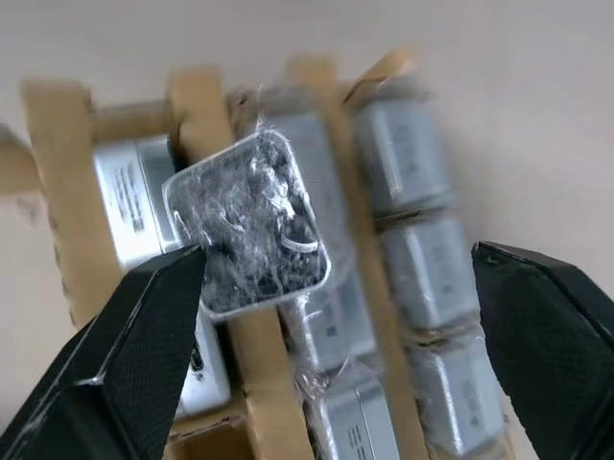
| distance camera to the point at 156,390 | 2.6 in |
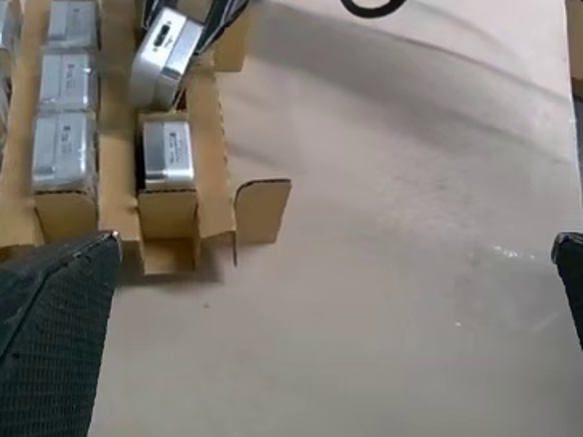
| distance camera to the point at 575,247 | 3.8 in |
